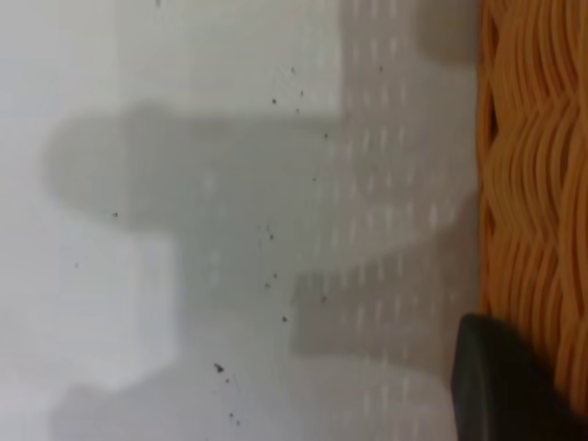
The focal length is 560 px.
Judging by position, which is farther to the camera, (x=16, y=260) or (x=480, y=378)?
(x=16, y=260)

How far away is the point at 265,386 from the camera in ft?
0.496

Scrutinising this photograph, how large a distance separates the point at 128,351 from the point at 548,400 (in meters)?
0.101

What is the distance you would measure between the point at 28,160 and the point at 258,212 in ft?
0.193

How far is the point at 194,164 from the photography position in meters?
0.147

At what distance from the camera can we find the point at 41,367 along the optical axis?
145 millimetres

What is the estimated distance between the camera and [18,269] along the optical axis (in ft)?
0.469

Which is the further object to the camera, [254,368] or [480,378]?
[254,368]

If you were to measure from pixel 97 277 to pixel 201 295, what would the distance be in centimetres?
2.7

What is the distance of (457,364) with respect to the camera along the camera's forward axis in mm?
126

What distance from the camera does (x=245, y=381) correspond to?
151 millimetres

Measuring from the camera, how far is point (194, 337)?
0.489 feet

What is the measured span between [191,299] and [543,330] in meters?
0.085

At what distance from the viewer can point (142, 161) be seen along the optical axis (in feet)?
0.477

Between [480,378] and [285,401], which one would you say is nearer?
[480,378]

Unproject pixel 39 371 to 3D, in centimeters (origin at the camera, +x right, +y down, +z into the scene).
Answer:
(-6.6, 3.7, 14.5)

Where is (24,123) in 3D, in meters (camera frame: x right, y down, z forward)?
(-0.069, -0.026, 0.142)

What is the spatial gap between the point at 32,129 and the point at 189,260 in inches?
2.00

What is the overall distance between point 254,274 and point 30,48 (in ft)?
0.262

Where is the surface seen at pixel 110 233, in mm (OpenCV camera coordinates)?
(-49, 2, 145)

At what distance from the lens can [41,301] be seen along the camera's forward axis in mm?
144
